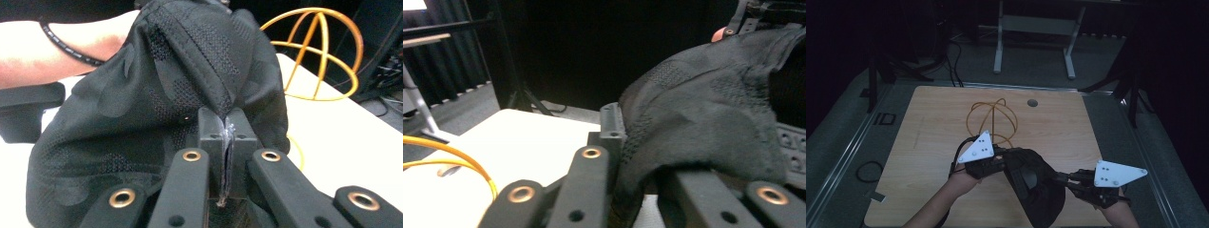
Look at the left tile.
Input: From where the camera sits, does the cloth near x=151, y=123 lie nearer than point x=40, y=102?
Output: yes
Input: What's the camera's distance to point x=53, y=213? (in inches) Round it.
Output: around 5 in
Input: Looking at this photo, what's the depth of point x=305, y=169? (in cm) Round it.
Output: around 40 cm
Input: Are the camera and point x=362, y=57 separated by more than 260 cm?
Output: no
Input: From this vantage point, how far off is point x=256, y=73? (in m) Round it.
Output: around 0.15 m
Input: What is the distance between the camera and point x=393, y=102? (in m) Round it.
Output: around 1.76 m
